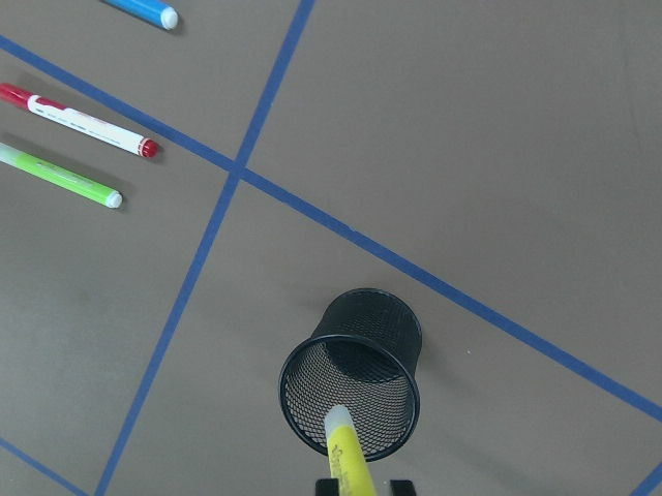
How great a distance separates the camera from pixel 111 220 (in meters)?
0.42

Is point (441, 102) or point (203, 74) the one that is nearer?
point (441, 102)

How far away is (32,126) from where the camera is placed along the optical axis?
1.357 feet

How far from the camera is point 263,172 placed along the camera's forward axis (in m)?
0.38

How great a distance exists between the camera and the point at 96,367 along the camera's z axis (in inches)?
18.17

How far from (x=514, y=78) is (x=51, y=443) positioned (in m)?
0.55

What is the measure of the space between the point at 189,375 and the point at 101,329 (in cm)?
9.5

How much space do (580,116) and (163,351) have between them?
1.265 feet

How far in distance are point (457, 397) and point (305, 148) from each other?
23.0cm

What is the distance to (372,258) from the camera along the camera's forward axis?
37.1 centimetres

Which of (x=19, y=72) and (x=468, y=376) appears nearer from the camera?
(x=468, y=376)

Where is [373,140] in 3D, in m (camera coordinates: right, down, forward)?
(0.031, -0.080, 0.350)

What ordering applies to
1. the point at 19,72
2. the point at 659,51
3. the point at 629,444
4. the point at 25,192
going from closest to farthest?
the point at 659,51 < the point at 629,444 < the point at 19,72 < the point at 25,192

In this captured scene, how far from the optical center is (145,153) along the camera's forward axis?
382 mm

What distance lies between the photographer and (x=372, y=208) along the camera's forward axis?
36.2 centimetres

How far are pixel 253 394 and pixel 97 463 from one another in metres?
0.21

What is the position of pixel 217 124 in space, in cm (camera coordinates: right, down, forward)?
(-8.8, -9.8, 37.4)

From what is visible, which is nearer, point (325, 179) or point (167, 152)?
point (325, 179)

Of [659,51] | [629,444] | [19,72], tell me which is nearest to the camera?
[659,51]

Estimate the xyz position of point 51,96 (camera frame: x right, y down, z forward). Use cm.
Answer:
(-23.5, -12.9, 40.2)

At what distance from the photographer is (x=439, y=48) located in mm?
325

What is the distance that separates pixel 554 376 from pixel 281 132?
0.28 metres

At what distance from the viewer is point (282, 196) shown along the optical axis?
0.38 metres
